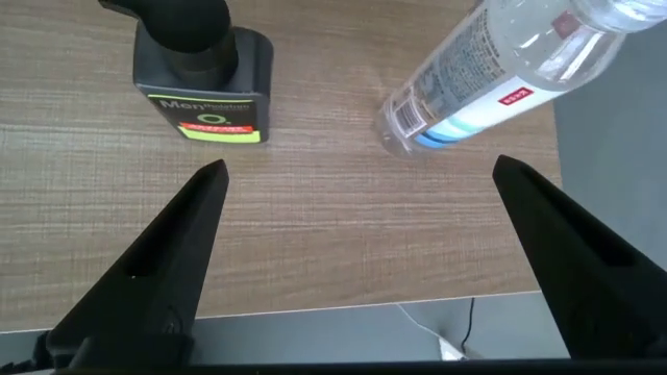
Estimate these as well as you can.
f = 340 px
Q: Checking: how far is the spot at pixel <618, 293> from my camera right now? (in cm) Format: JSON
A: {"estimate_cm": 7.0}
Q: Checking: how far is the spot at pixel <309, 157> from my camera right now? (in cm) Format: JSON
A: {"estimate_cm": 26.9}
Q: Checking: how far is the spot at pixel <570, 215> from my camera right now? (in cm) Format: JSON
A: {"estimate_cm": 9.1}
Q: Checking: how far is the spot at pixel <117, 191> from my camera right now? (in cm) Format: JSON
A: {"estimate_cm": 24.0}
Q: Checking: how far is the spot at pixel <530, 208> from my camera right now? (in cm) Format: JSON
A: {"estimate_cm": 10.2}
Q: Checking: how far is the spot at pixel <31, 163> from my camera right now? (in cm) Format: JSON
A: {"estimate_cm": 23.2}
